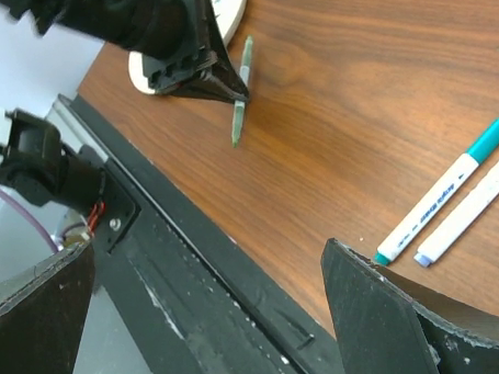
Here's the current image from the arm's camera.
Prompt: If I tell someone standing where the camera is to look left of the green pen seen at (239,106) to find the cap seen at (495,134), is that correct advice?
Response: No.

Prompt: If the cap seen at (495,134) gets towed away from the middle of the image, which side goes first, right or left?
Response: Right.

